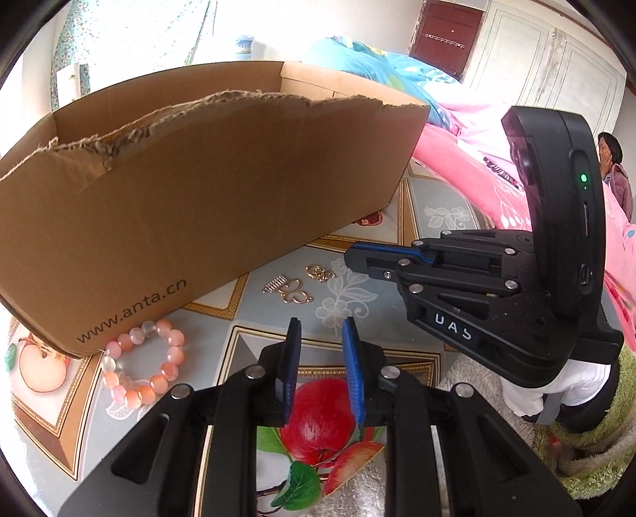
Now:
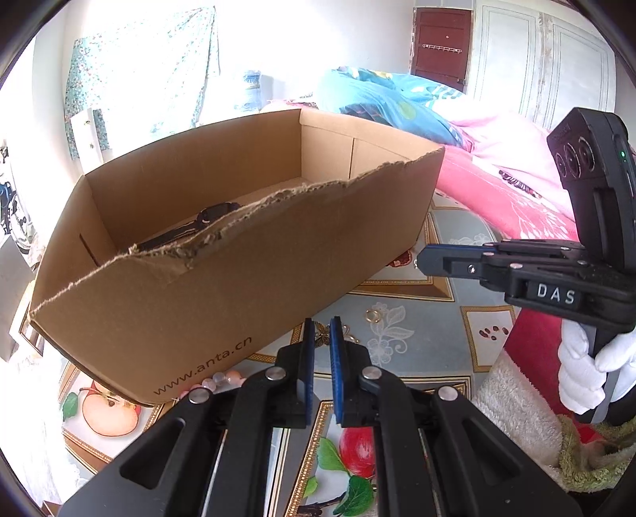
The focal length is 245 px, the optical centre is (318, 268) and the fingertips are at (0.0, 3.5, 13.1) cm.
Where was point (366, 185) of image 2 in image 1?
[334, 112]
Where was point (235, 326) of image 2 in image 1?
[166, 262]
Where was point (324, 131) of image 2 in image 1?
[304, 84]
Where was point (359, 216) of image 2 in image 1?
[323, 150]
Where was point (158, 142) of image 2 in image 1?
[129, 81]
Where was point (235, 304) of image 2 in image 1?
[162, 231]
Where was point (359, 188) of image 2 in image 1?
[326, 113]
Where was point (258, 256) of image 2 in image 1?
[193, 168]
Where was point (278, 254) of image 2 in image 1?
[216, 172]
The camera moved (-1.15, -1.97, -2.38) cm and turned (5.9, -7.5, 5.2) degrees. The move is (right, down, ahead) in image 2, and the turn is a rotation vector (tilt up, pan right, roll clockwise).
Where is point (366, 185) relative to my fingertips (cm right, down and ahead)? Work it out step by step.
In image 1: (334, 112)
Lens distortion: too large to triangulate
Depth by eye ≈ 13.3 cm
Right of the camera ≈ 2.7 cm
Down from the camera ≈ -4.8 cm
Offset = (right, down, depth) − fingertips = (2.7, -4.8, 13.3) − (0.0, 3.5, 13.1) = (2.7, -8.3, 0.2) cm
Between the fingers? no
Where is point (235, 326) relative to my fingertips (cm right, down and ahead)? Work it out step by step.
In image 1: (166, 262)
Lens distortion: too large to triangulate
Depth by eye ≈ 13.2 cm
Right of the camera ≈ -4.7 cm
Down from the camera ≈ 3.3 cm
Offset = (right, down, depth) − fingertips = (-4.7, 3.3, 13.2) − (0.0, 3.5, 13.1) = (-4.7, -0.2, 0.1) cm
Between the fingers? maybe
